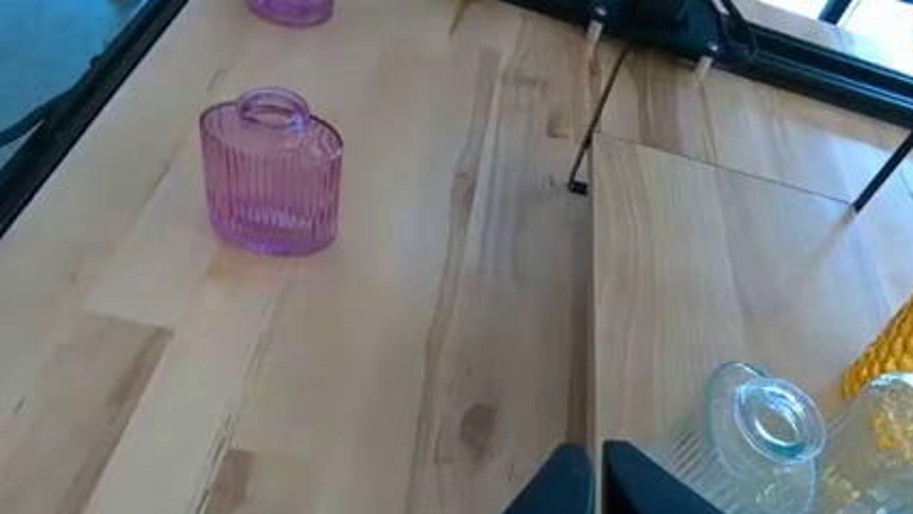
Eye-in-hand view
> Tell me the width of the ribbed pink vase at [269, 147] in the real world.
0.067 m
